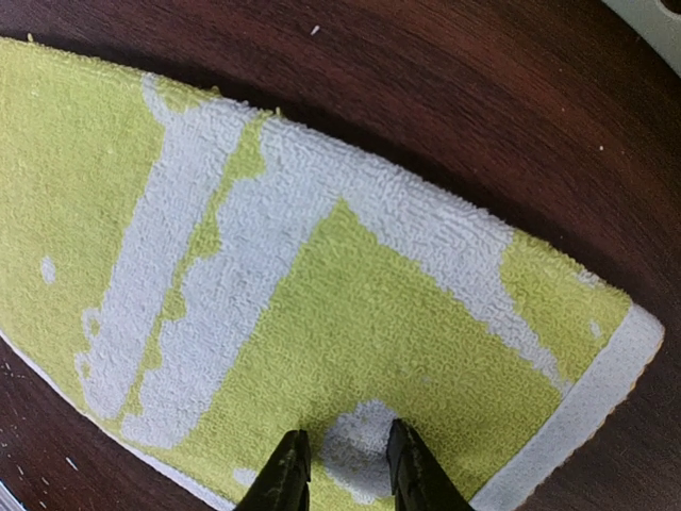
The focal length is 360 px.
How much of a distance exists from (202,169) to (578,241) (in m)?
0.095

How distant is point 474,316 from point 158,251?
0.083m

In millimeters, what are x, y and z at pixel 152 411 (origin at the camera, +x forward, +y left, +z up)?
(100, 64, -52)

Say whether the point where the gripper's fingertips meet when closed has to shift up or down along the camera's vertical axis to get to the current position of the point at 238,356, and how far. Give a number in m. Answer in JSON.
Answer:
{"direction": "up", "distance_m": 0.027}

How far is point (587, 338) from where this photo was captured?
2.94 inches

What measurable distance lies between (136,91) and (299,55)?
46mm

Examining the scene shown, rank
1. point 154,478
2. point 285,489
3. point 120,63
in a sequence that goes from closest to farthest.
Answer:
point 285,489 < point 120,63 < point 154,478

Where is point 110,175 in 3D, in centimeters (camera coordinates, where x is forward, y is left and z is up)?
(8.7, 6.8, 2.2)

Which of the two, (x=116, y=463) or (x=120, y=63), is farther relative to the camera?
(x=116, y=463)

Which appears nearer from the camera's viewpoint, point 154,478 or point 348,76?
point 348,76

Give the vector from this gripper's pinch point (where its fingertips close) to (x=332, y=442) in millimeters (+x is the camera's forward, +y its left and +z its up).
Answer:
(0, 5, 2)

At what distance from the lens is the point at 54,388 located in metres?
0.110

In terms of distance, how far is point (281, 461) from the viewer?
7.4cm

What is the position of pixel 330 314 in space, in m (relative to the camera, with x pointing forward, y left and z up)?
(0.084, 0.004, -0.014)

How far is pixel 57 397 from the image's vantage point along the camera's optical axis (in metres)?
0.119

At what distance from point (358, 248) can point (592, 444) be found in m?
0.098

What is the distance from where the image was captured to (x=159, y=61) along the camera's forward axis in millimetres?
85

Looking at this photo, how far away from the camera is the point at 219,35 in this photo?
0.267ft

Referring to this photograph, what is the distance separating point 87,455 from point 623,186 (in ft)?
0.761

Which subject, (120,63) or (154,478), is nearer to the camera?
(120,63)

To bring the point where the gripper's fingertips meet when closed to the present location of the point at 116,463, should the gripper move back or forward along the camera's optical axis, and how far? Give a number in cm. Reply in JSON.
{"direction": "forward", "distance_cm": 2.8}

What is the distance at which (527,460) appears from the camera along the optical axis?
85 millimetres

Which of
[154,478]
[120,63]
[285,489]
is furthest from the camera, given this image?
[154,478]

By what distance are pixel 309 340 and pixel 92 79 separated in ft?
0.334

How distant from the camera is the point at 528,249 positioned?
7.4 centimetres

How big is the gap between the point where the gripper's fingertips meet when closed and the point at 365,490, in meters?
0.019

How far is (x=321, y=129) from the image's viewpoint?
8.2cm
